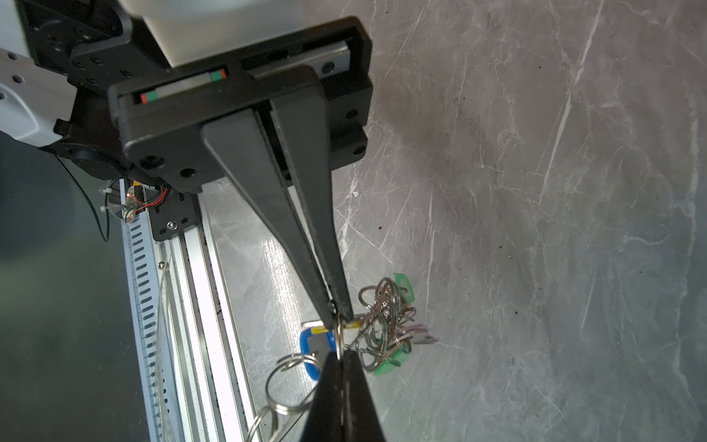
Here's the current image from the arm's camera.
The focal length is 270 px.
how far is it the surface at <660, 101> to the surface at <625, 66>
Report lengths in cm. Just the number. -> 5.2
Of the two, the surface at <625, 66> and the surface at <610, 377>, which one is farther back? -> surface at <625, 66>
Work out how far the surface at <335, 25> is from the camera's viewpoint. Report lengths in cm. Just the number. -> 10.5
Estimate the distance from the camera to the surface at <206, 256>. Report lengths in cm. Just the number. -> 36.3
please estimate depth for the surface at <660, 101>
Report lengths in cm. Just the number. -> 31.2
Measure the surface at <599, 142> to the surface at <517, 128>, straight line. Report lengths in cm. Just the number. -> 8.4
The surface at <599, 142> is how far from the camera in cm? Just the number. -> 31.3
